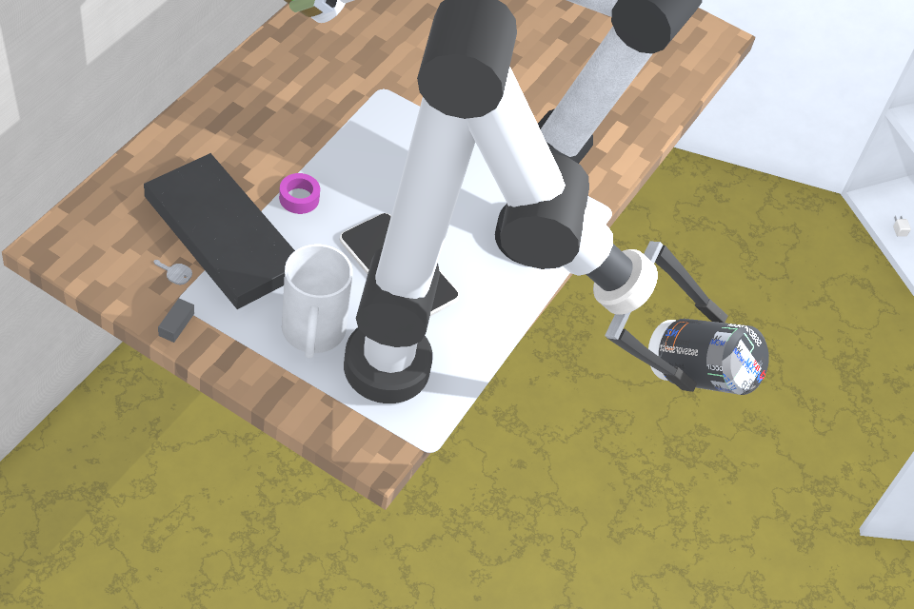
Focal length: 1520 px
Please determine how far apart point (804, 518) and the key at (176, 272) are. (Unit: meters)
1.3m
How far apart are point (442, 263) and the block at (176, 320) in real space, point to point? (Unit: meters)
0.3m
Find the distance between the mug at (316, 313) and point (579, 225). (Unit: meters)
0.4m
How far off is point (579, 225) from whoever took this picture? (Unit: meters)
1.4m
